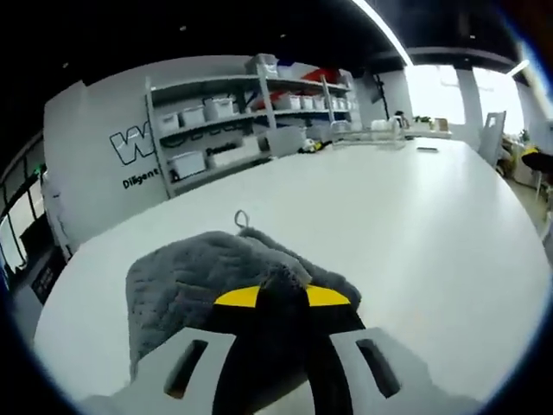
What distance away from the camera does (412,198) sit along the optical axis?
29.8 cm

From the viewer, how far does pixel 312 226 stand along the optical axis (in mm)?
292

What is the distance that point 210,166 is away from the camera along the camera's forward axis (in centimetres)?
226.6

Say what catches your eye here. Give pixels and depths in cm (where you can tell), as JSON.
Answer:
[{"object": "grey folded towel", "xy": [216, 277]}, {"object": "windows", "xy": [454, 91]}, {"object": "white table", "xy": [389, 225], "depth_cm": 24.4}]

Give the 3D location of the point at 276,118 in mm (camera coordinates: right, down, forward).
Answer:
(-82, -1637, 3109)

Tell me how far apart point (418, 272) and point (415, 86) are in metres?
5.81

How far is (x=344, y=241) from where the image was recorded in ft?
0.78

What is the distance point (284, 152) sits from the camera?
2196 mm

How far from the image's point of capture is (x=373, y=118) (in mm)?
4505

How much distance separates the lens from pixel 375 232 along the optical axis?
0.24 meters

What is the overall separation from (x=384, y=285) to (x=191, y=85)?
2403 mm

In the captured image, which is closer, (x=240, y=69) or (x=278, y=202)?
(x=278, y=202)

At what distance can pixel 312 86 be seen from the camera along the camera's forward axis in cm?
302.3

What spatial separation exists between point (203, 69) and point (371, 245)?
3.18 meters

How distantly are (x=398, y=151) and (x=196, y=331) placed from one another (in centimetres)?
99.4

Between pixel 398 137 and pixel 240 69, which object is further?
pixel 240 69

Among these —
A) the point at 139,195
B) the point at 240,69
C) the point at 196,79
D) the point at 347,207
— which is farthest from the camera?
the point at 240,69

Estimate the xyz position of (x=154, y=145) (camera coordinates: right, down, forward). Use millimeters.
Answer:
(-1671, -809, 1909)
